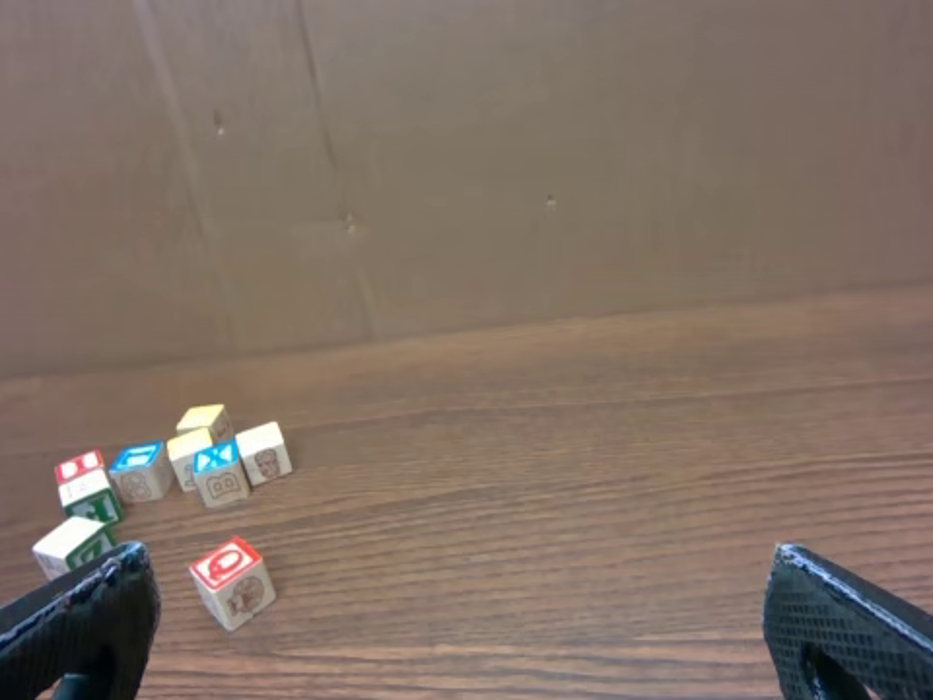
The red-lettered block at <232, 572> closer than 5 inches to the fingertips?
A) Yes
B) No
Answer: B)
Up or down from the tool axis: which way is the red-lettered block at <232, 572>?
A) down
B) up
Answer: A)
